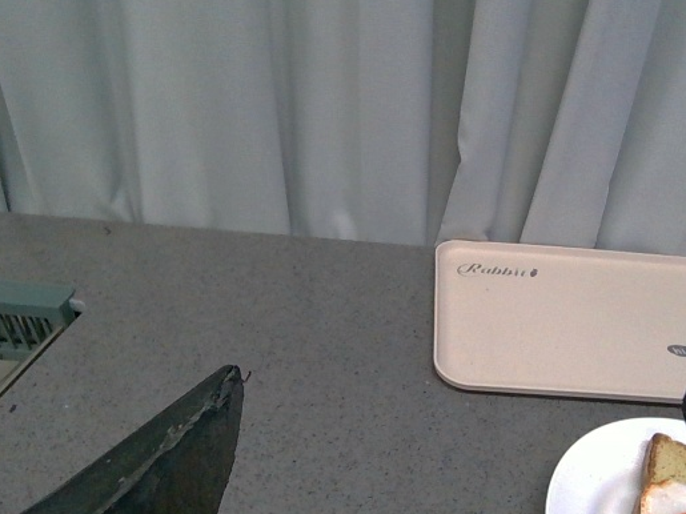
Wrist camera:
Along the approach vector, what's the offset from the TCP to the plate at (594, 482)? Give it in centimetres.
18.6cm.
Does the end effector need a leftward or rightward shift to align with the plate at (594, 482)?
Right.
